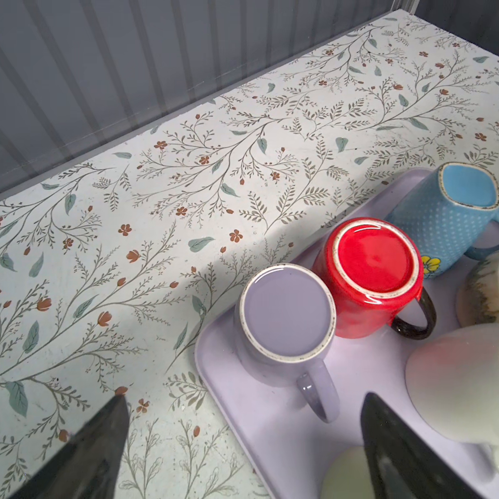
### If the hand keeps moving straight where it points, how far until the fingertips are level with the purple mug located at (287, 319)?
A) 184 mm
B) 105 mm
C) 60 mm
B)

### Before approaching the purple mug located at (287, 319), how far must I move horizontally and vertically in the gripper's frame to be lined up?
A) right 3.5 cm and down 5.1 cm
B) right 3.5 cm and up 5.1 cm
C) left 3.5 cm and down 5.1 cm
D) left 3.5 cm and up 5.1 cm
A)

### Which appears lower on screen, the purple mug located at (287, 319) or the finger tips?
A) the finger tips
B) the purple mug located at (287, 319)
A)

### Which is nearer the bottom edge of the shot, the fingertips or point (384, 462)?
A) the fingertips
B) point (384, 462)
B)

